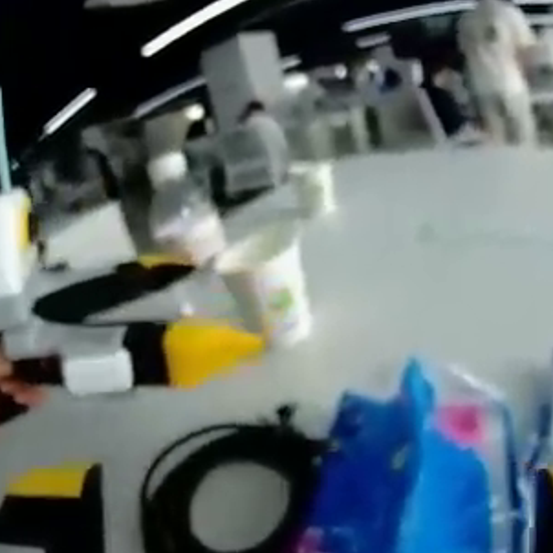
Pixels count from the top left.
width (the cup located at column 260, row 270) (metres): 0.058
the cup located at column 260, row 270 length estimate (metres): 0.102
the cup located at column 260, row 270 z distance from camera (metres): 0.287
